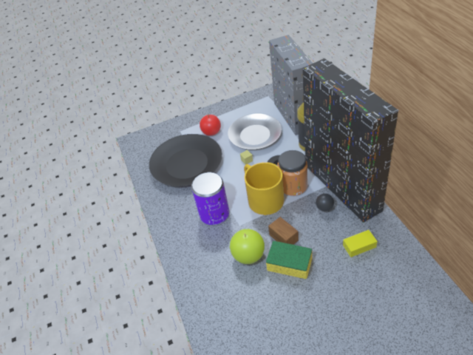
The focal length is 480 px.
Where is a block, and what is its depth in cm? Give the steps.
Position in the image: (359, 243)
Edges: (345, 249), (374, 237)
Apparent span = √((374 - 345)² + (249 - 237)²) = 31 px
Real span ≈ 6.7 cm
Depth = focal length · real span / apparent span = 480 · 6.7 / 31 = 103.7 cm
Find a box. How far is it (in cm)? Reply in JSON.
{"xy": [348, 137], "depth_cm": 98.4}
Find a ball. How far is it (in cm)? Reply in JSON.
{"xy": [324, 202], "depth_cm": 110.0}
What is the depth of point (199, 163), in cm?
128.6
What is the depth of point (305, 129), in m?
1.142
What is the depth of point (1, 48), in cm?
384.7
